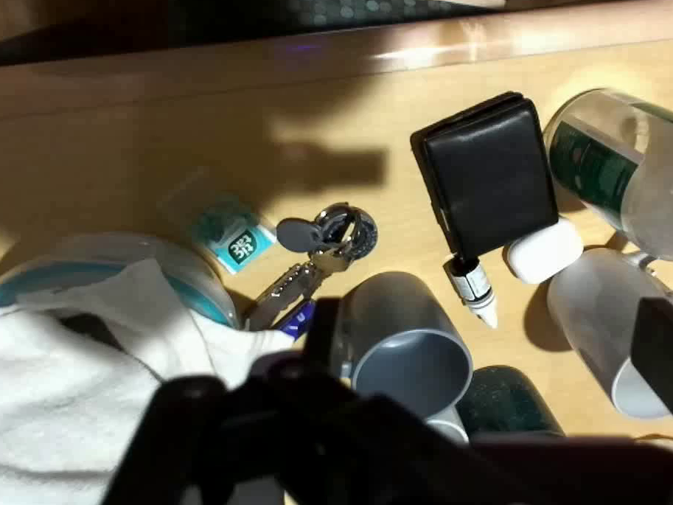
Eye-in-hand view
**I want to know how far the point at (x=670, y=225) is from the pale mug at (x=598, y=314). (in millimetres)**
121 millimetres

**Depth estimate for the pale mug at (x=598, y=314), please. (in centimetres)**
39 centimetres

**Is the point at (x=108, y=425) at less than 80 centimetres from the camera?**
Yep

